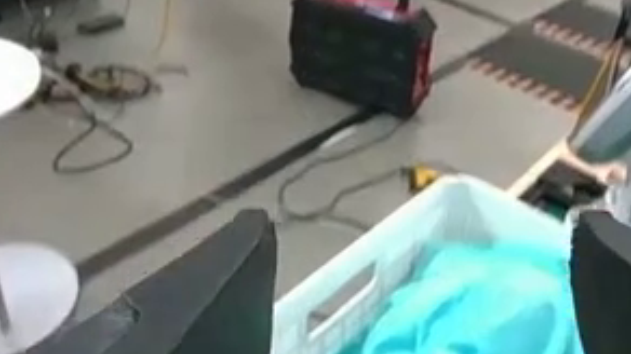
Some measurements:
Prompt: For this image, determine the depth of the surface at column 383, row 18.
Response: Approximately 244.7 cm.

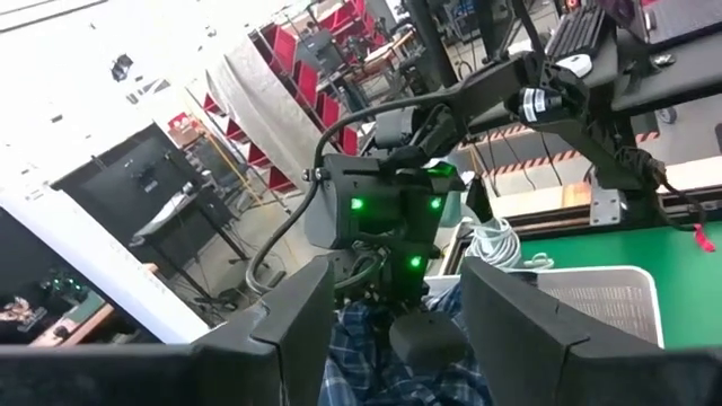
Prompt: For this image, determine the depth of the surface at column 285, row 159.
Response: Approximately 355.2 cm.

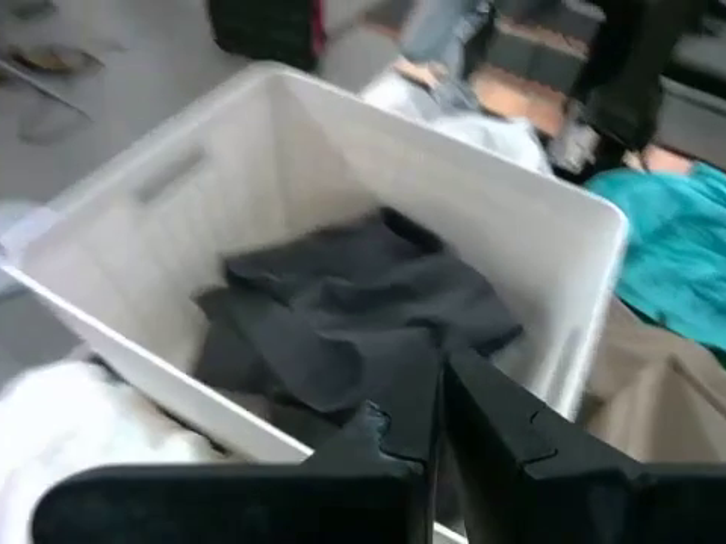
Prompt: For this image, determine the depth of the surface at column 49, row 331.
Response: Approximately 148.4 cm.

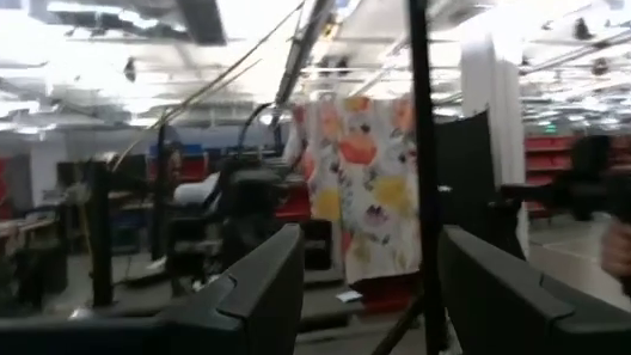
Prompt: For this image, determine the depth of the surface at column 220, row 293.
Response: Approximately 6.7 cm.

